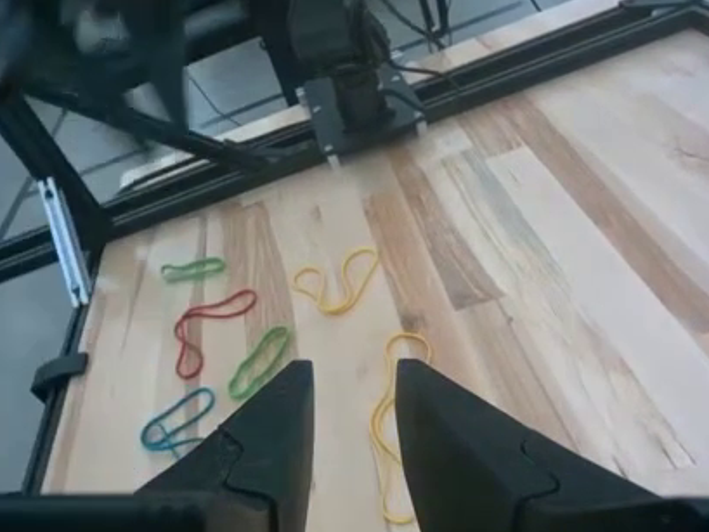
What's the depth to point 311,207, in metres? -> 0.615 m
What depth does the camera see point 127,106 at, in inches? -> 11.1 in
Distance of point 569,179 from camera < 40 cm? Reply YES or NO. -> NO
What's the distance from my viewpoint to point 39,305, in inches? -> 86.0 in
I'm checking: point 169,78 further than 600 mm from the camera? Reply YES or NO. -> NO
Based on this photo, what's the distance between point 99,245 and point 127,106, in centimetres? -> 45.5 cm
